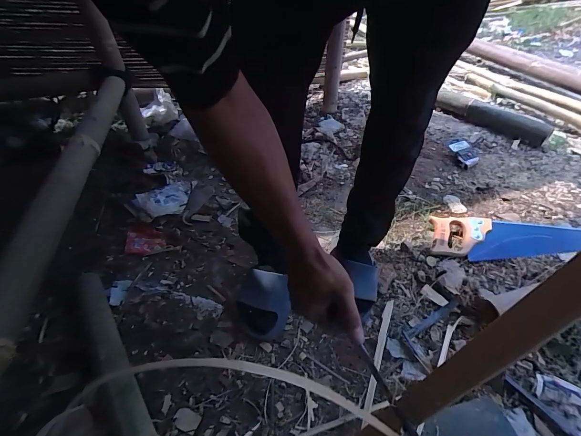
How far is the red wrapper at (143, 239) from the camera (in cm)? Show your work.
Edge pixels: (125, 243), (166, 243)
Real size ≈ 11.9 cm
Apparent size = 166 − 125 = 41 px
Focal length ≈ 300 px
Depth = focal length × real size / apparent size = 300 × 11.9 / 41 = 87.1 cm
